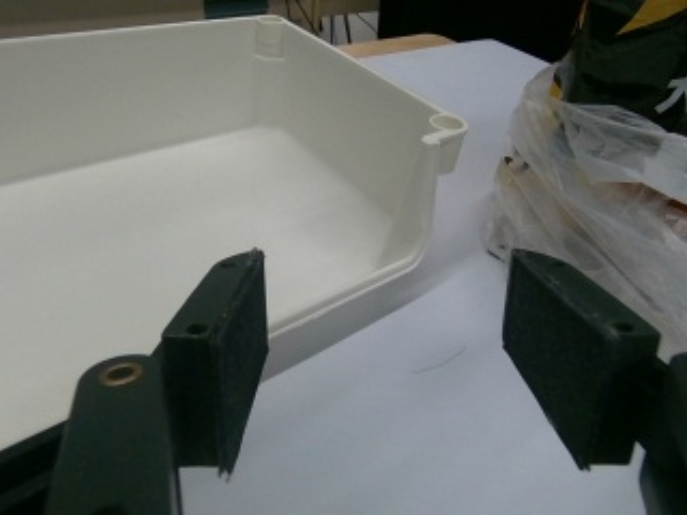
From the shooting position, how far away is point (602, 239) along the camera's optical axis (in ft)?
0.711

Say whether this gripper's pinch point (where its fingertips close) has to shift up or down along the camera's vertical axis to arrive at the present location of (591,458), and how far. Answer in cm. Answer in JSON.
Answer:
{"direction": "down", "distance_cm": 2.5}

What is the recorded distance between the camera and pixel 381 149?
10.85 inches

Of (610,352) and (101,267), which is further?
(101,267)

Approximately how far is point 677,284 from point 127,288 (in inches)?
9.98

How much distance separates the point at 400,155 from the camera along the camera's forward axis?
26.4 cm

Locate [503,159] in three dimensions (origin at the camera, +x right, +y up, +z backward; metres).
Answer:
(0.097, 0.059, -0.282)

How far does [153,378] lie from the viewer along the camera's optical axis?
0.213ft

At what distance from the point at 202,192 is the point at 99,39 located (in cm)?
10.4

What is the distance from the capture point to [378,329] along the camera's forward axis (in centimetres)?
22.7

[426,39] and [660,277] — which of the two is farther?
[426,39]

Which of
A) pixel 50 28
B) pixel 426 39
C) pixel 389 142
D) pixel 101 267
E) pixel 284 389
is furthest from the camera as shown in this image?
pixel 50 28

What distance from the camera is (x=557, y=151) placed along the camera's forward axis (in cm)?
23.0

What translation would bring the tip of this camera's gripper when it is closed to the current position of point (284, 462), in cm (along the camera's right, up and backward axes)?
(-3.1, -7.0, -6.2)

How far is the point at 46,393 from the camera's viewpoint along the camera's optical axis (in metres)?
0.185

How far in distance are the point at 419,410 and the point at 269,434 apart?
0.208 feet

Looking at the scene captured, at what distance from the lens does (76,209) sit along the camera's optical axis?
272 mm

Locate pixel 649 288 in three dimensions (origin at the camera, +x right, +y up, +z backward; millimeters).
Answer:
(137, -14, -208)

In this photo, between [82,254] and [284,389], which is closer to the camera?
[284,389]

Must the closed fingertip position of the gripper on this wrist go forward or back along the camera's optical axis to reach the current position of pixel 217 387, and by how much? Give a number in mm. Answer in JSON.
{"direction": "back", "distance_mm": 43}

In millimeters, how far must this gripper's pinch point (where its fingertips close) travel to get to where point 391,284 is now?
136

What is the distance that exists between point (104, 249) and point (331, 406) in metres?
0.151

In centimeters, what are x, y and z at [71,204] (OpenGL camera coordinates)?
(-16.1, 3.1, -27.3)

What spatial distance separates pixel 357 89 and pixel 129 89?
0.145 meters

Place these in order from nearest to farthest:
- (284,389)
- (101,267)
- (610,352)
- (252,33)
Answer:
(610,352) → (284,389) → (101,267) → (252,33)

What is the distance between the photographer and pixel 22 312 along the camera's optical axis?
0.702 feet

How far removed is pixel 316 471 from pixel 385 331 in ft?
0.246
